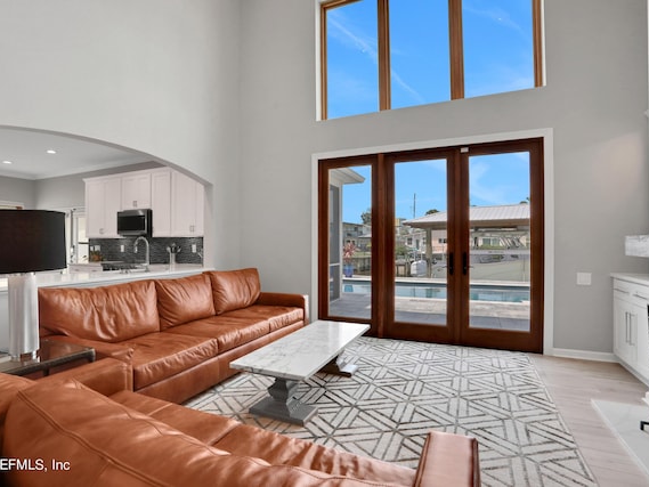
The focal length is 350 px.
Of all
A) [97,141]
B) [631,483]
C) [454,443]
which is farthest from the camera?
[97,141]

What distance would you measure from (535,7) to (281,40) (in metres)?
3.20

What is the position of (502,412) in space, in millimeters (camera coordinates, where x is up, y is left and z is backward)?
(-1203, -1263, -2546)

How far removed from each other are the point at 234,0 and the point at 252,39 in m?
0.65

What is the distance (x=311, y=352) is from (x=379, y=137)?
3047mm

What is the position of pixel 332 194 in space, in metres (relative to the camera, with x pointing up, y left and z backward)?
(0.68, -0.10, -4.88)

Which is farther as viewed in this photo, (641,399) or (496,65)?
(496,65)

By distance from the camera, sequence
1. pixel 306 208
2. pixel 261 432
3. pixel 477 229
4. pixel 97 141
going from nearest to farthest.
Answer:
pixel 261 432 < pixel 97 141 < pixel 477 229 < pixel 306 208

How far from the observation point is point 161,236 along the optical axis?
6.05 m

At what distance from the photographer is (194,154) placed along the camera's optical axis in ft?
14.8

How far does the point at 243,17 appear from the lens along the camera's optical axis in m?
5.35

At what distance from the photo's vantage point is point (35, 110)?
2.82 meters

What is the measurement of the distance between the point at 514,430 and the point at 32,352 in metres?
2.99

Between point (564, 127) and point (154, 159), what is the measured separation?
4515 millimetres

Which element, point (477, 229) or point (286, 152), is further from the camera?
point (286, 152)

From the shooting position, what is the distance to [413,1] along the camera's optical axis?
180 inches

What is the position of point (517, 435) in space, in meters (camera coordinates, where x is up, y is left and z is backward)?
(-1.21, -1.21, -2.25)

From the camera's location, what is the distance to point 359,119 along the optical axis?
4655 mm

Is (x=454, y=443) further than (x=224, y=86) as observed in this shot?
No

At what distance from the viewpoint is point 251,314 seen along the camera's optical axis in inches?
149

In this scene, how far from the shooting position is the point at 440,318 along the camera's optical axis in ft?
14.2

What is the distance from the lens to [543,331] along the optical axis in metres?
3.88

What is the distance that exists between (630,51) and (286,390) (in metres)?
4.53
